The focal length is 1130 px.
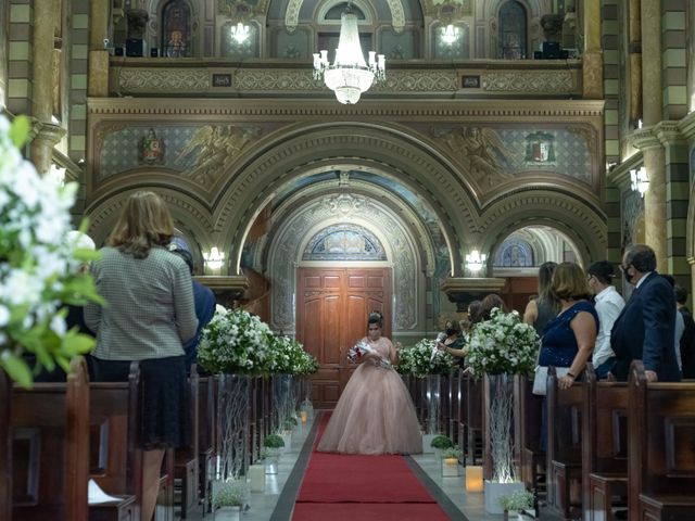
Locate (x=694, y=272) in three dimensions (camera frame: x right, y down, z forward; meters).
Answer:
(5.35, 0.19, 17.36)

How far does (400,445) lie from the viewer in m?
14.4

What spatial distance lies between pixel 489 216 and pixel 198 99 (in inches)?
241

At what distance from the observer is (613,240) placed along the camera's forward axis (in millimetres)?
21812

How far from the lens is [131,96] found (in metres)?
21.9

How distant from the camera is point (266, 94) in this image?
2203cm

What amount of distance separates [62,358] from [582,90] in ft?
68.4

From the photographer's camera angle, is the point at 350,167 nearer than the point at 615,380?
No

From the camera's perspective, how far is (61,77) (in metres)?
20.7

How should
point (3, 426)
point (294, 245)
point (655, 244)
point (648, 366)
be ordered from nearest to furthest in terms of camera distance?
point (3, 426), point (648, 366), point (655, 244), point (294, 245)

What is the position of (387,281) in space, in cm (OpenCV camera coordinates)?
(105, 56, 2995)

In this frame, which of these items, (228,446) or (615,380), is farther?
(228,446)

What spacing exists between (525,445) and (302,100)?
1430cm

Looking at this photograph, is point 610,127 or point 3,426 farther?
point 610,127

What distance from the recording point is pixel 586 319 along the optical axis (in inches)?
300

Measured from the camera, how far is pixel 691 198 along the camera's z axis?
17.5 m

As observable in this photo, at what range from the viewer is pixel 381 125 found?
22.1 metres

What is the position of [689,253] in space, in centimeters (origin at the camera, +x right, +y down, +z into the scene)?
(533, -11, 1756)

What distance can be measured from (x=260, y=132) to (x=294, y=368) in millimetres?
5869

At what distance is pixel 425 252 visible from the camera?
29.3 metres

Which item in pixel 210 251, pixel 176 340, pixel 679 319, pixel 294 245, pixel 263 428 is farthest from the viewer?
pixel 294 245

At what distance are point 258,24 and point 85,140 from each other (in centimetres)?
447

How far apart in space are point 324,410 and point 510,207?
934 cm
